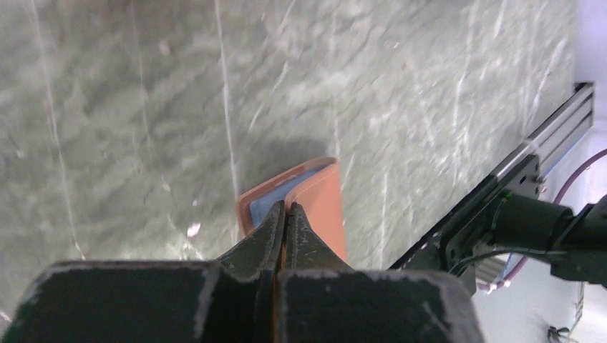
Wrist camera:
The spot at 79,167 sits 14 cm from the camera.
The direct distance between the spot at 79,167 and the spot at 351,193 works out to 17 cm.
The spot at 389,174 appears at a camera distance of 25 cm.
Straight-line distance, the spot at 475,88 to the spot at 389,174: 13 cm.
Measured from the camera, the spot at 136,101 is 14 cm away.
